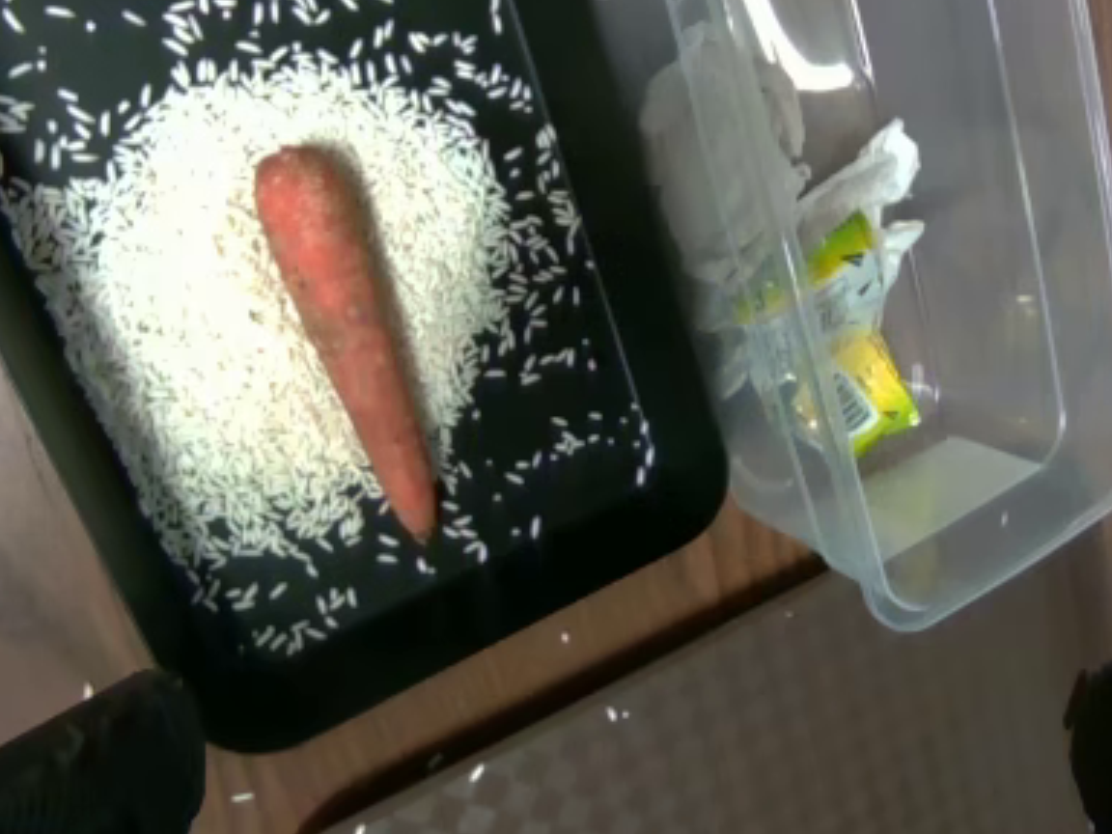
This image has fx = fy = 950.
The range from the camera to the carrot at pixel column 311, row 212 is 27.1 cm.
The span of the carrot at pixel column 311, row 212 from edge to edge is 2.4 cm.
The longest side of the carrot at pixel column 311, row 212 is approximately 13.0 cm.
